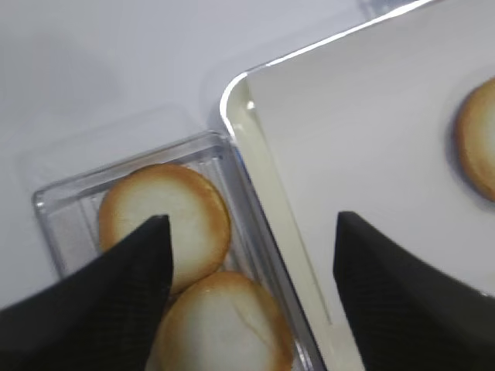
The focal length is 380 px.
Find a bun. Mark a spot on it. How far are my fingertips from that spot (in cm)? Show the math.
Where the fingertips would meet: pixel (251, 255), depth ≈ 12.1 cm
Bun: pixel (175, 191), depth ≈ 25.9 cm
Ahead = object depth - fingertip depth = 25.9 - 12.1 = 13.8 cm
Right of the fingertips ≈ -5.0 cm
Down from the fingertips ≈ -1.2 cm
Straight-line distance = √(ahead² + right² + down²) = √(13.8² + (-5.0)² + (-1.2)²) = 14.7 cm
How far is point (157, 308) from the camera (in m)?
0.108
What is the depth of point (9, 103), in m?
0.288
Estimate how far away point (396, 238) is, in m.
0.289
